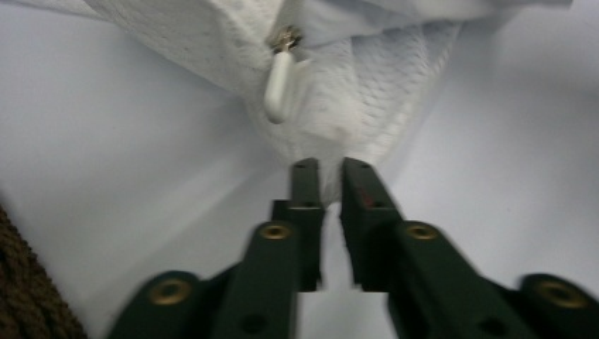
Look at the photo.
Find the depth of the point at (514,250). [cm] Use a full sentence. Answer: The camera is separated from the point at (514,250) by 15.0 cm.
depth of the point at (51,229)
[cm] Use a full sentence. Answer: Relative to the camera, the point at (51,229) sits at a depth of 11.6 cm.
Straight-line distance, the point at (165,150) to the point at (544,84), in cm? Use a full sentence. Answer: Between the point at (165,150) and the point at (544,84), the distance is 22.2 cm.
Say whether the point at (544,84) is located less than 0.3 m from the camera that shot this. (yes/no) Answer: yes
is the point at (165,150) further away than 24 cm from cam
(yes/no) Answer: no
